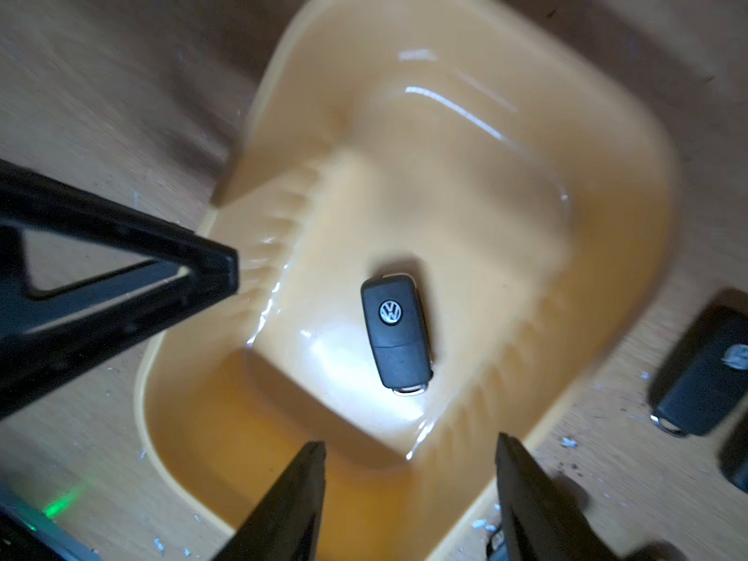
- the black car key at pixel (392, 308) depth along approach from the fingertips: 8.5 cm.
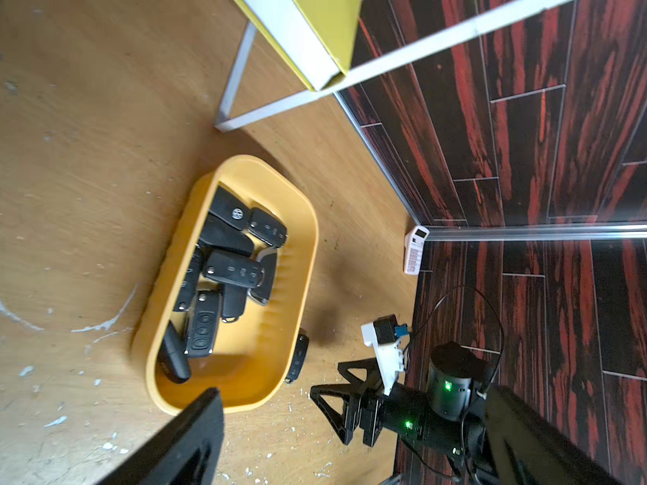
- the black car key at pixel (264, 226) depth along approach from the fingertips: 28.4 cm.
